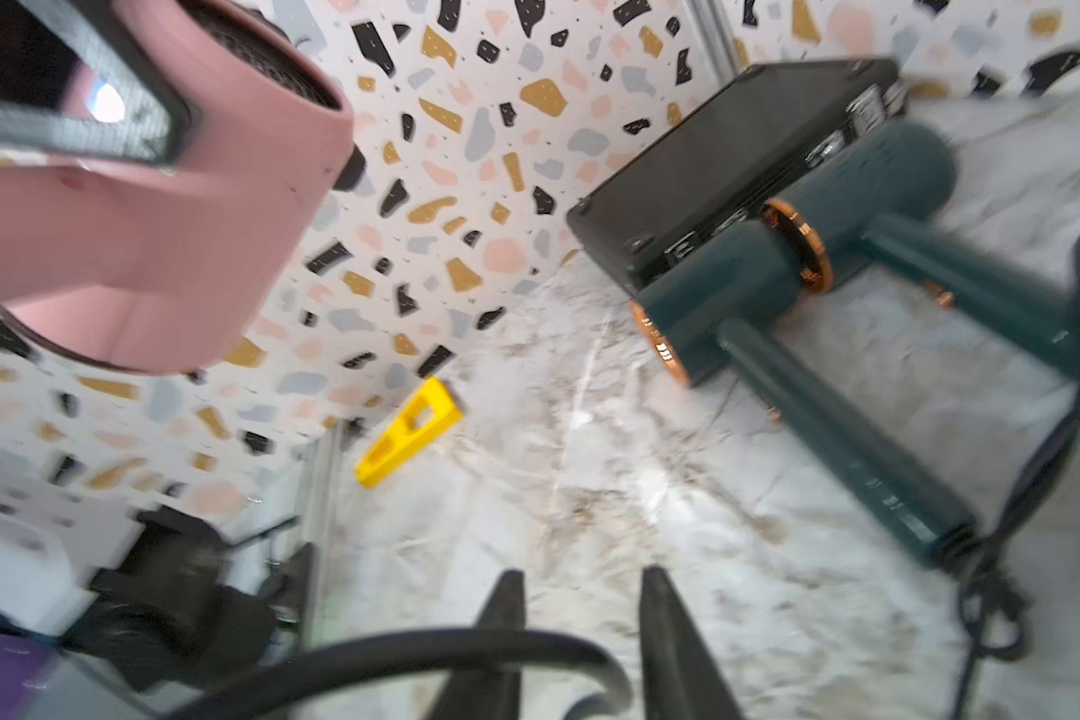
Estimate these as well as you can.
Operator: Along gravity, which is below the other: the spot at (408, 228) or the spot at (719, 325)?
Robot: the spot at (719, 325)
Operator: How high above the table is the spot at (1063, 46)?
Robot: 1.7 cm
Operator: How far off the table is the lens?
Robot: 26.0 cm
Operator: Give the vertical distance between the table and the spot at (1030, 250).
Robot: 0.0 cm
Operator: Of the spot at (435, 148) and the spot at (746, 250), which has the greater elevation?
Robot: the spot at (435, 148)
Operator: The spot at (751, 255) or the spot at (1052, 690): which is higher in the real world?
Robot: the spot at (751, 255)
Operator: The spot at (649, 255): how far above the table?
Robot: 5.8 cm
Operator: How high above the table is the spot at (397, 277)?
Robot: 9.5 cm
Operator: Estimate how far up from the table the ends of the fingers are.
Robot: 17.6 cm
